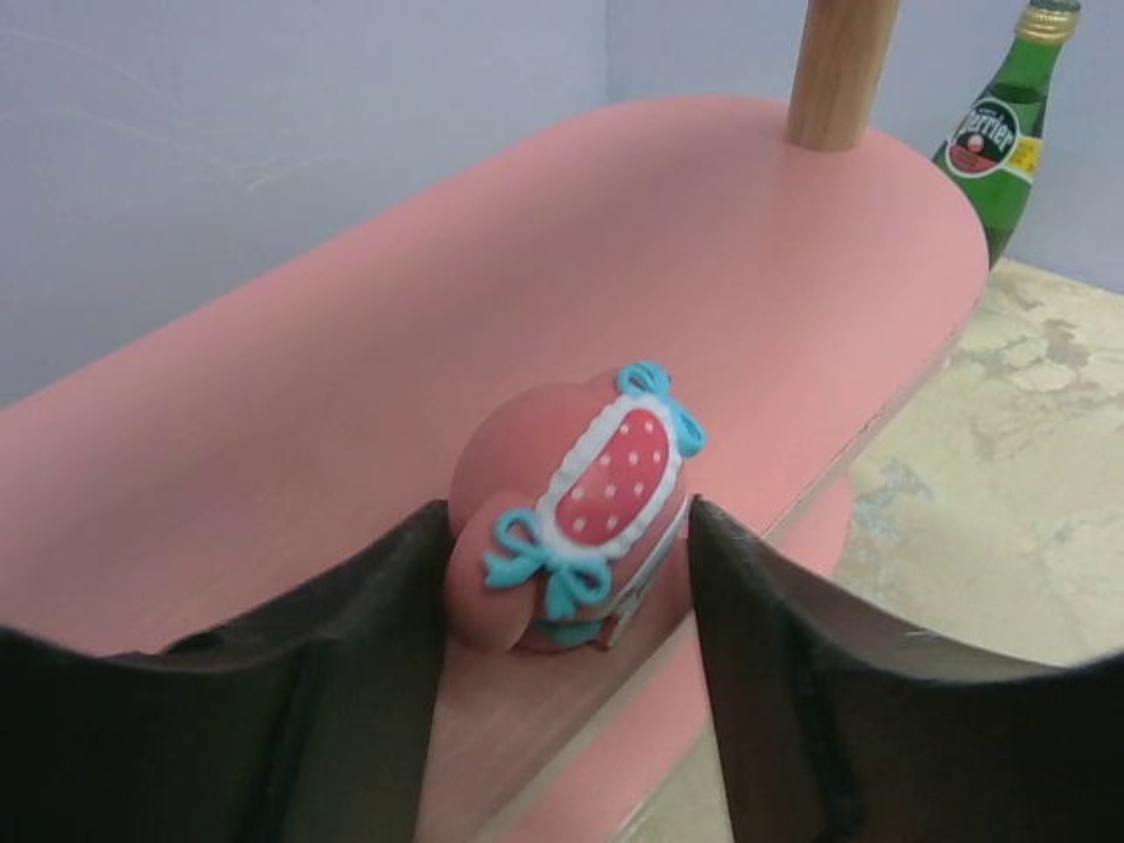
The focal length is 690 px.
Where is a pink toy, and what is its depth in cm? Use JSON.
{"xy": [568, 496], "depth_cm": 11.0}
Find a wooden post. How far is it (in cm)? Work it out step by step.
Pixel: (845, 43)
Opposite edges: (798, 63), (876, 79)
Apparent size = √((876 − 798)² + (79 − 63)²) = 80 px
Physical size ≈ 2.8 cm
Distance = focal length × physical size ÷ apparent size = 690 × 2.8 ÷ 80 = 24.1 cm
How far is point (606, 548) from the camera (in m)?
0.111
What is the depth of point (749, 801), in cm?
9.8
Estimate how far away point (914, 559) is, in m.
0.366
